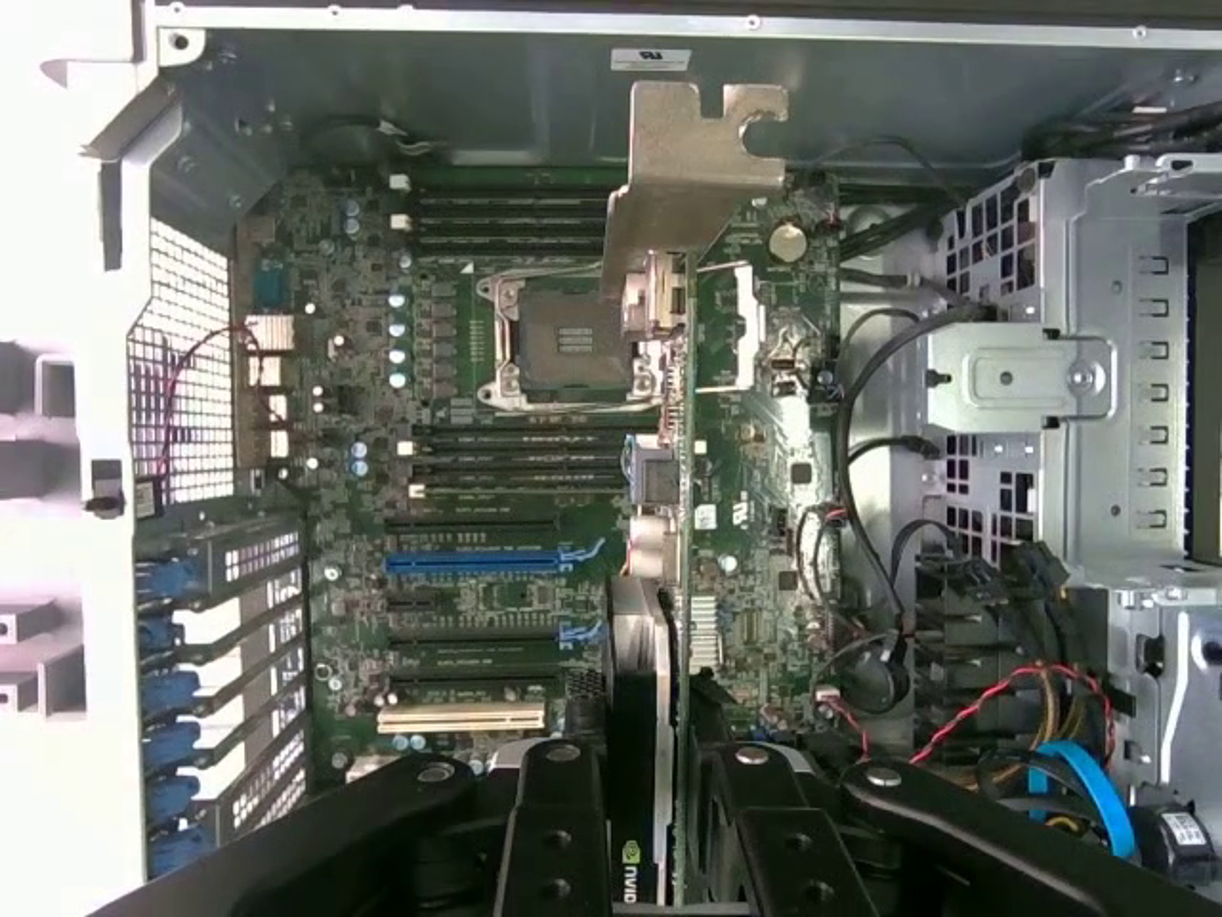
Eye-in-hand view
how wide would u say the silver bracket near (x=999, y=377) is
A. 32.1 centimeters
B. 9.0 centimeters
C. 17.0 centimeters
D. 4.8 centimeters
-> D
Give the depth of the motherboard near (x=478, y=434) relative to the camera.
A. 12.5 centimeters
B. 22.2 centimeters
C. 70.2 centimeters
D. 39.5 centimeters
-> D
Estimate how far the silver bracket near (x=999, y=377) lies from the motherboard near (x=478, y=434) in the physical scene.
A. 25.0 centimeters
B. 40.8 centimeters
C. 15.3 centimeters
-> A
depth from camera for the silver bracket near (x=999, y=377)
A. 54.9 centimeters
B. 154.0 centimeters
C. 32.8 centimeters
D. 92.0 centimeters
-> C
